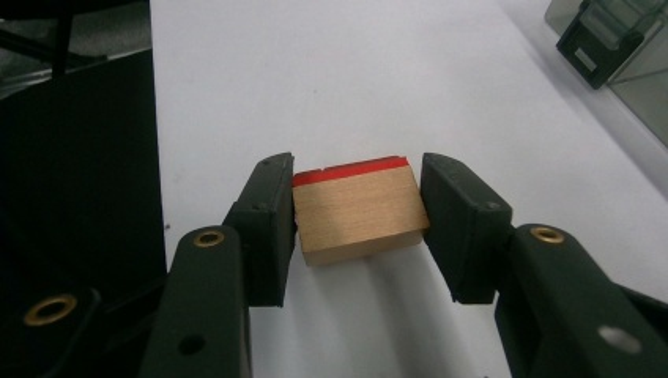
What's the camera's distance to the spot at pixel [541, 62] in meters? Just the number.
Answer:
0.155
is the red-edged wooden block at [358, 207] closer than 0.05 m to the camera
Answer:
No.
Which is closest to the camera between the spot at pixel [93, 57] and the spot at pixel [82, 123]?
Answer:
spot at pixel [82, 123]
